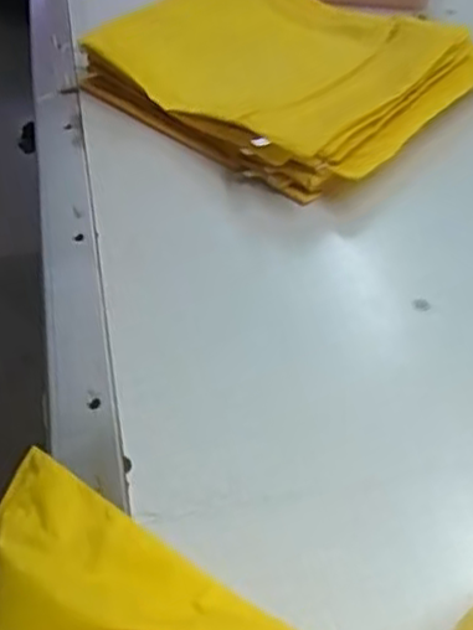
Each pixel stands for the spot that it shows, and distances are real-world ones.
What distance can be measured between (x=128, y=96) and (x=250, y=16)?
19.7 centimetres

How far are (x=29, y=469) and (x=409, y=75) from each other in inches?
21.38

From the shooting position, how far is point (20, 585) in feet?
1.623

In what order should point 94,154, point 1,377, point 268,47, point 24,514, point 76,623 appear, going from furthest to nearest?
point 1,377 > point 268,47 > point 94,154 > point 24,514 > point 76,623

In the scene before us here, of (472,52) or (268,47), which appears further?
(268,47)

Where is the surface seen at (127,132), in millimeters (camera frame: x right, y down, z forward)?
(-115, -194, 841)

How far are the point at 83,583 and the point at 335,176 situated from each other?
42.7cm

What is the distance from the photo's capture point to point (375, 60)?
86.3cm

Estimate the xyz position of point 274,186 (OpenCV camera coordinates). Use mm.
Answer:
(36, -123, 765)

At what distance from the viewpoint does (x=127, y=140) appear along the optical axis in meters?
0.830

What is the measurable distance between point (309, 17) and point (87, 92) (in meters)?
0.283

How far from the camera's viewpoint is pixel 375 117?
0.778 m

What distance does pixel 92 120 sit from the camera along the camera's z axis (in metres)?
0.855

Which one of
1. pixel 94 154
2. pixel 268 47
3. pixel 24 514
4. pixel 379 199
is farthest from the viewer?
pixel 268 47

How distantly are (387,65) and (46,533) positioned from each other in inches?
23.33

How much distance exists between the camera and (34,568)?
507 millimetres

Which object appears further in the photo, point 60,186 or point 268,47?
point 268,47

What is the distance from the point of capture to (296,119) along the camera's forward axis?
807mm

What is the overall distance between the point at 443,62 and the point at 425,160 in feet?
0.458

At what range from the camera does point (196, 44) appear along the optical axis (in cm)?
91.6

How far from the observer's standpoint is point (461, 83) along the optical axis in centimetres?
84.4

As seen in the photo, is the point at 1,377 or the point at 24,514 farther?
the point at 1,377

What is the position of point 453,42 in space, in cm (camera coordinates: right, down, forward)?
(23.1, -29.2, 85.5)
